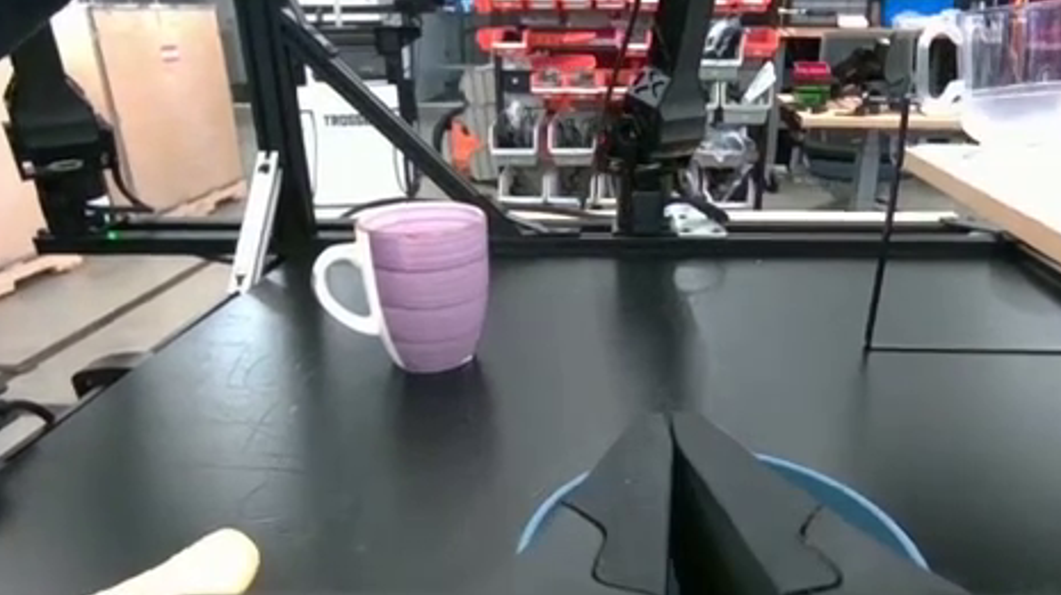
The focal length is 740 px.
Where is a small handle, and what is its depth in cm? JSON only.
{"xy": [347, 254], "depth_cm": 50.3}
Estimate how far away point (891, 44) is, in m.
2.950
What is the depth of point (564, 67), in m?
2.332
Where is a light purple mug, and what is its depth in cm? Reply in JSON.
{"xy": [418, 247], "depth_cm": 47.5}
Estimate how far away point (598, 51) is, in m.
2.297
